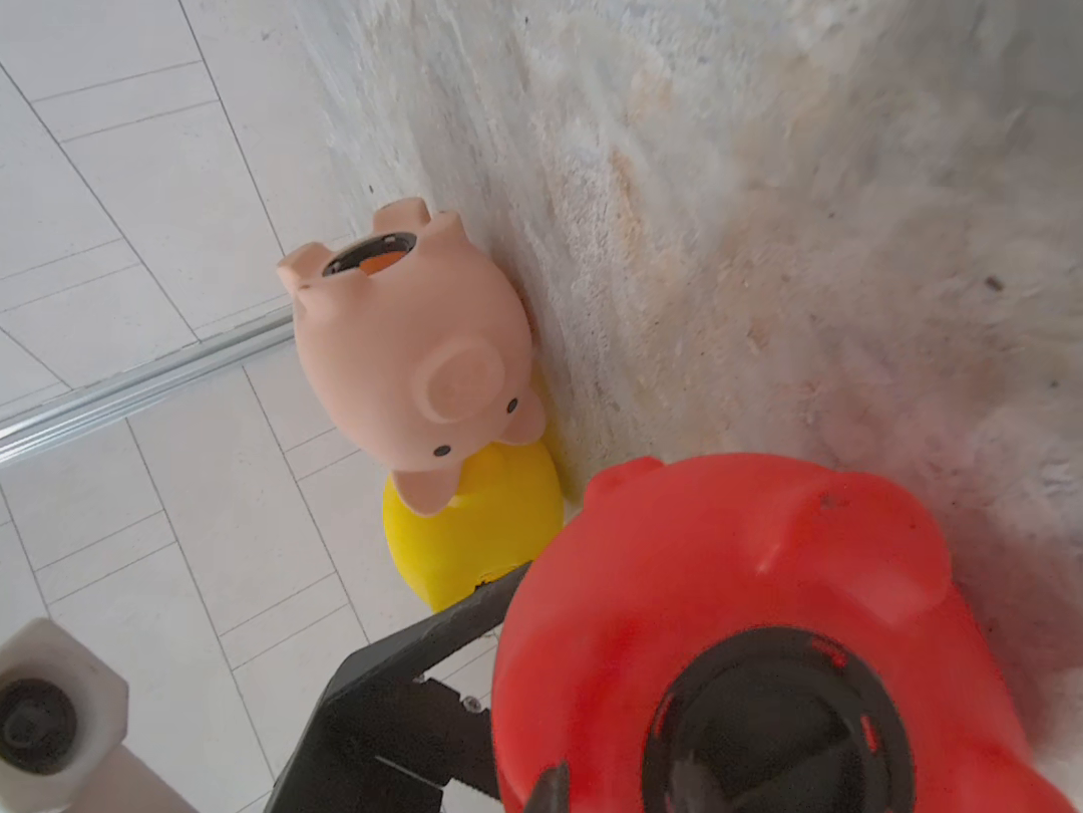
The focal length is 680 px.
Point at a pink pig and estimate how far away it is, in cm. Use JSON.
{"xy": [414, 331], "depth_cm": 27.6}
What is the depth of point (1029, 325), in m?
0.111
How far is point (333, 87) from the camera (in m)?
0.515
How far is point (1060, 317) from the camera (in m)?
0.105
